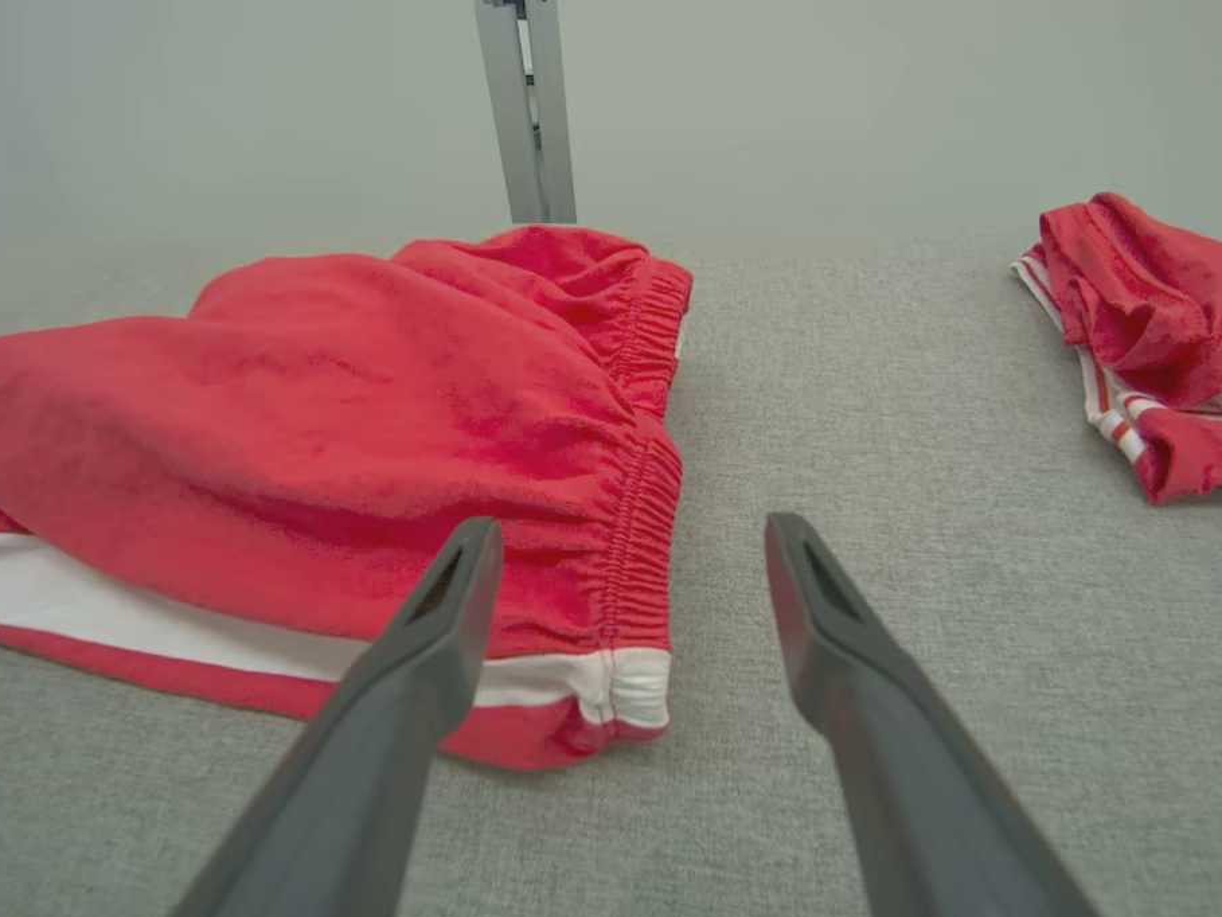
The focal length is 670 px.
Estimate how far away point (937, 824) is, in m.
0.062
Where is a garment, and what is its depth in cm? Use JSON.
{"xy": [170, 492], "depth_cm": 18.6}
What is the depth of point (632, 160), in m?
0.702
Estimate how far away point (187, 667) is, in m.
0.195
